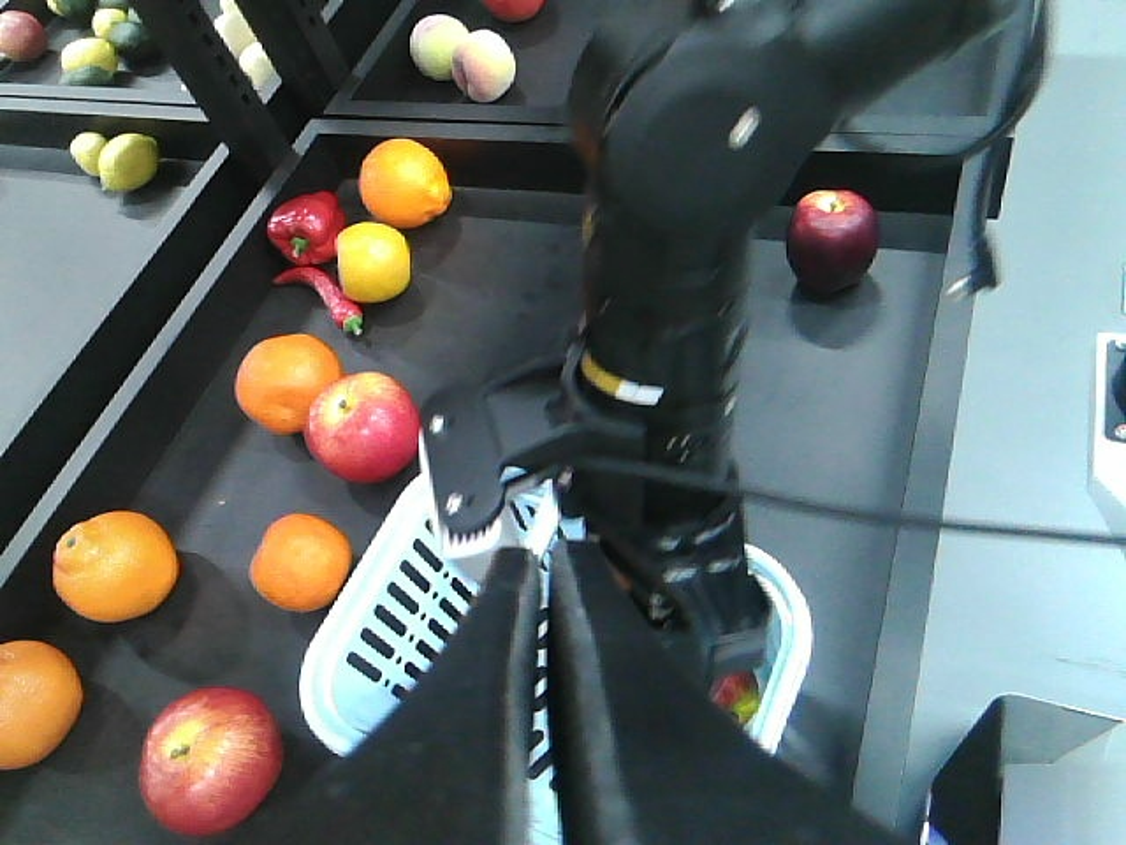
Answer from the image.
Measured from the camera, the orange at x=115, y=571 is 711 millimetres away.
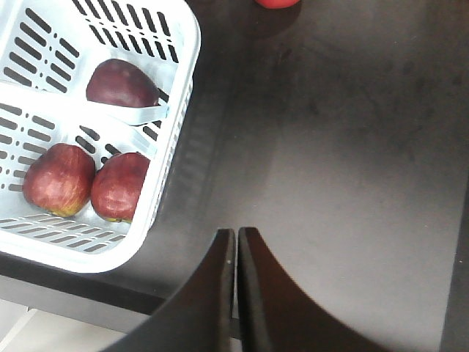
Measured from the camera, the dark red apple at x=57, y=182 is 412 millimetres away.
